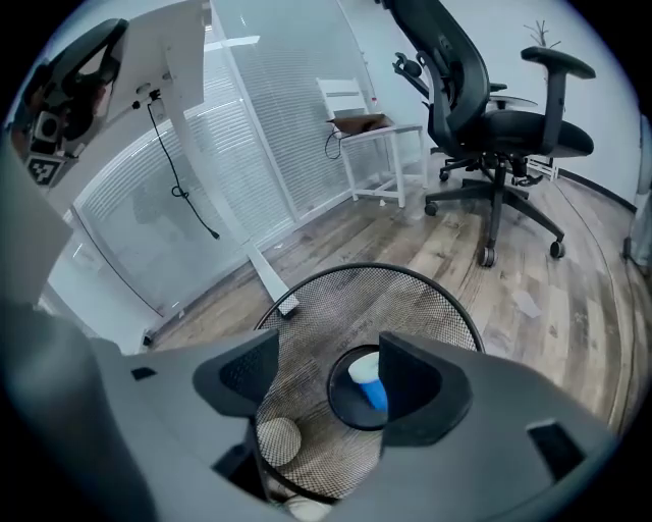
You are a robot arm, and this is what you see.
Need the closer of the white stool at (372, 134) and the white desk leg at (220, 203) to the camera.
the white desk leg
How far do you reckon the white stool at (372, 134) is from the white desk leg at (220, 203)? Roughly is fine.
76 cm
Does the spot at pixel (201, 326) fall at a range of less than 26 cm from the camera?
no
